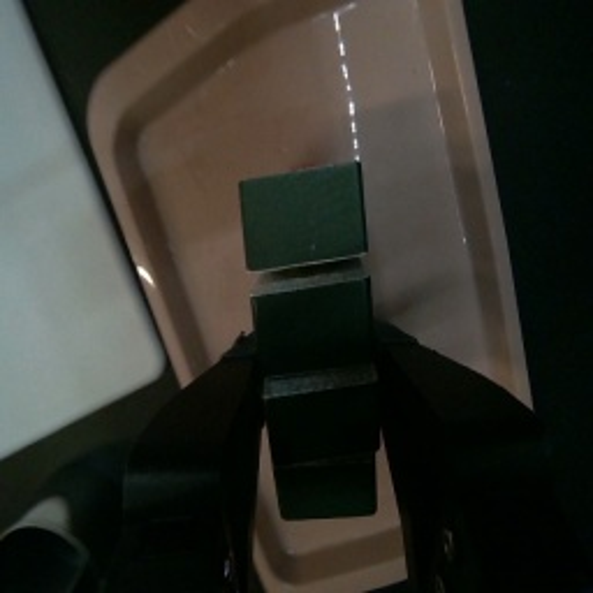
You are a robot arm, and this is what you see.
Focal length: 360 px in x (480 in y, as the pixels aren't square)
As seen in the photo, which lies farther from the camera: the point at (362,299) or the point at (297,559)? the point at (297,559)
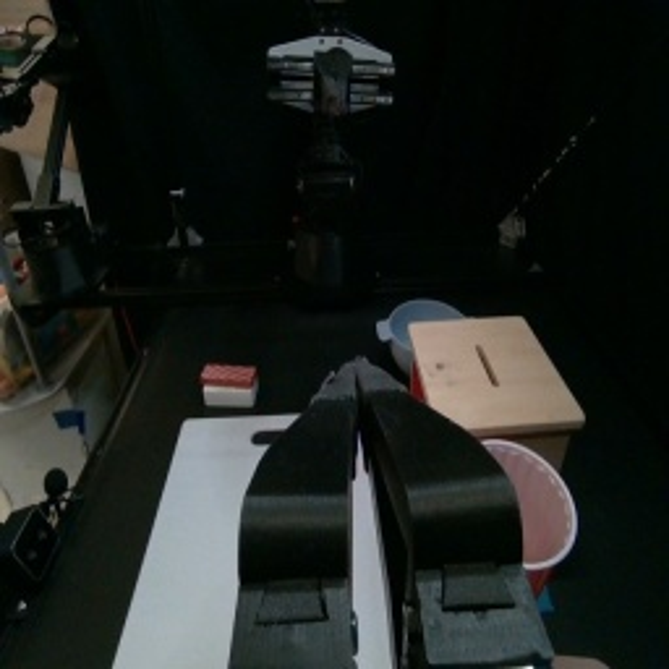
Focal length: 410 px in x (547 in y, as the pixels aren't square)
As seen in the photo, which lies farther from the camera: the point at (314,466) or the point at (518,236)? the point at (518,236)
